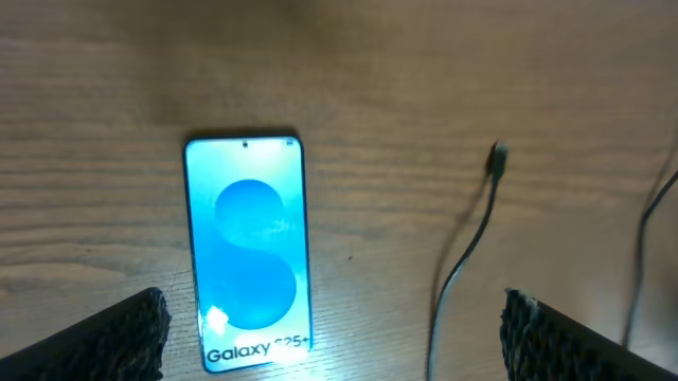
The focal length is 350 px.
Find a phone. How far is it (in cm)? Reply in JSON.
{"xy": [246, 188], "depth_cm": 22.1}
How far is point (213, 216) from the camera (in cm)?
21.7
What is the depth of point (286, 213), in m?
0.23
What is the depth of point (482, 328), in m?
0.30
